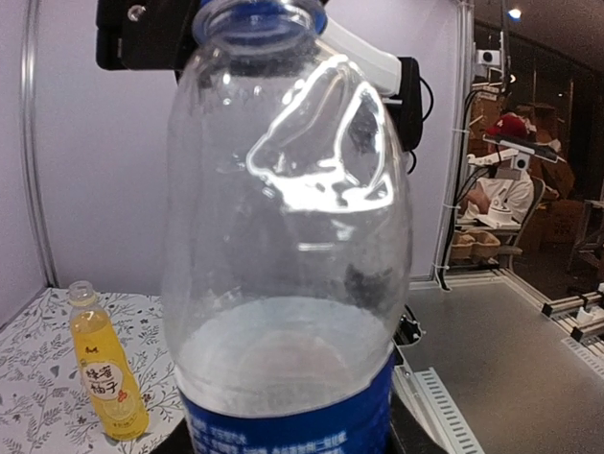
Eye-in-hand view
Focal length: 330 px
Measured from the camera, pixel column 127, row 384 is 31.2 cm away.
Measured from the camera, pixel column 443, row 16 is 60.7 cm away.
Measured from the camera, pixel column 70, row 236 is 67.7 cm away.
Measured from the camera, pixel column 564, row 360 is 46.1 cm away.
